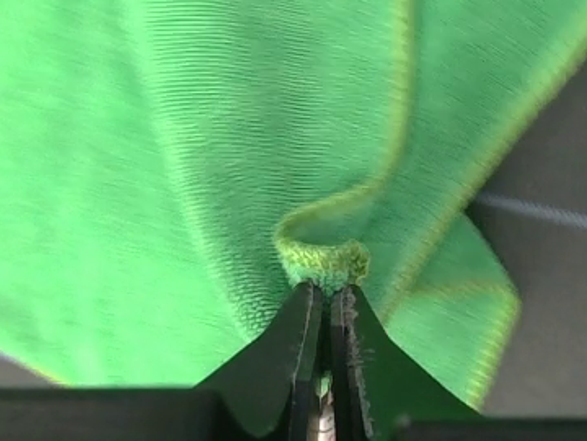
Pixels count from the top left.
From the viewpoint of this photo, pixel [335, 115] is 175 mm away.
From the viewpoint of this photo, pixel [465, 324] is 184 mm away.
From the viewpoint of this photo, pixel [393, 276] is 163 mm away.
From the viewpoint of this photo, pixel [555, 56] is 162 mm away.
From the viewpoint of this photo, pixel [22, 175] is 248 mm away.
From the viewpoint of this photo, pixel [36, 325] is 255 mm away.
